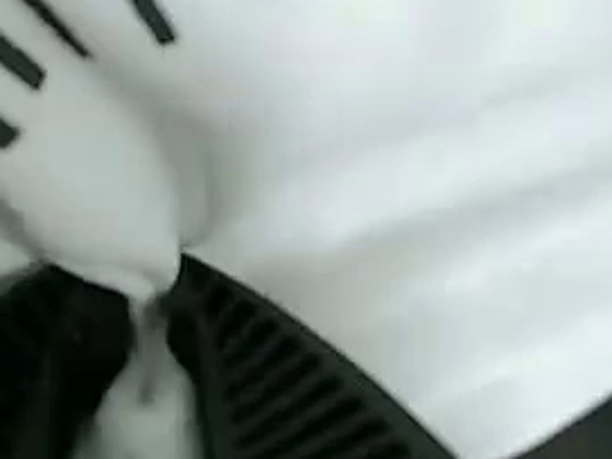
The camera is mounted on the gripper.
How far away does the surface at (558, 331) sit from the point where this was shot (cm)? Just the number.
16.9
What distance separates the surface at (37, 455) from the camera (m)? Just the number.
0.119
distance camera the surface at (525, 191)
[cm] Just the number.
16.4
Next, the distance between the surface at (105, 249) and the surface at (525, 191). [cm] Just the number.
6.6
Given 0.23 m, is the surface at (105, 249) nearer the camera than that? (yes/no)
Yes
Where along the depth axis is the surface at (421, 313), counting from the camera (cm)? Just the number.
16.6
